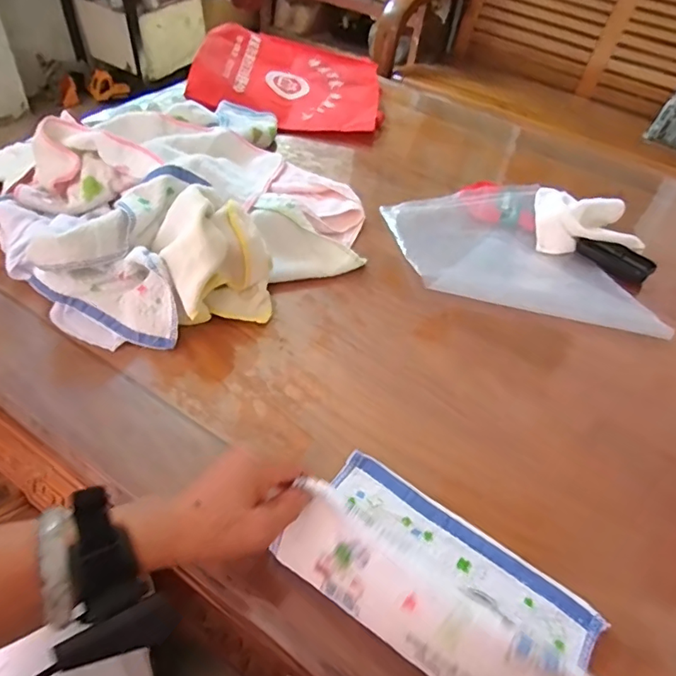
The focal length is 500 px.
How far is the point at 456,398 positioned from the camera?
22.98 inches

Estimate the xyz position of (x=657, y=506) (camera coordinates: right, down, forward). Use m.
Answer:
(0.323, 0.170, 0.510)

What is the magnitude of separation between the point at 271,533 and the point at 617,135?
1.730 meters

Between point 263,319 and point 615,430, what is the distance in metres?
0.429

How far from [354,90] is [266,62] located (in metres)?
0.198

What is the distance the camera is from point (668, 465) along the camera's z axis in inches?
21.26

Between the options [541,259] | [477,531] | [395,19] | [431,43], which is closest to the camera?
[477,531]

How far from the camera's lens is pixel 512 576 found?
44.1cm

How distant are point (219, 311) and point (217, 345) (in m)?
0.042

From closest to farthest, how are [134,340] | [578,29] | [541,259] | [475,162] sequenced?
1. [134,340]
2. [541,259]
3. [475,162]
4. [578,29]

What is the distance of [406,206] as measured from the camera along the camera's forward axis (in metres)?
0.827

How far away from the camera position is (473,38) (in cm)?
185.3

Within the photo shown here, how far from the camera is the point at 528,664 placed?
0.327m

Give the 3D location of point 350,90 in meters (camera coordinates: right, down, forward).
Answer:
(0.027, -0.525, 1.069)

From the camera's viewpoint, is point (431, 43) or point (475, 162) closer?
point (475, 162)

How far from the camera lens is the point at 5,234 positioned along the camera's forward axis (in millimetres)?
646

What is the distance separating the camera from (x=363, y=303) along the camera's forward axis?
26.42 inches

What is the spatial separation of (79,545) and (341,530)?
0.178m

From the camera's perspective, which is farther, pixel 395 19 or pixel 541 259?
pixel 395 19

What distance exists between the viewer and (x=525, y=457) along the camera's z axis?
0.547 meters

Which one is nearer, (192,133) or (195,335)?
(195,335)

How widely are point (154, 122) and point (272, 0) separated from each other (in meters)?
1.559

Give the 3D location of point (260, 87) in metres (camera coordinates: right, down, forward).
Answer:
(-0.158, -0.507, 1.019)
